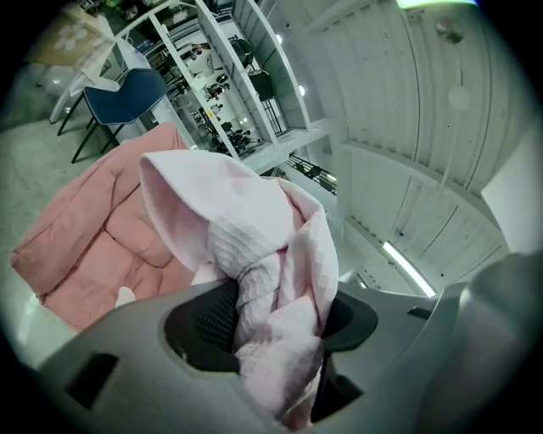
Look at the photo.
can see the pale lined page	false
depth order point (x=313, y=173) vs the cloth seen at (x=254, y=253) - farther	point (x=313, y=173)
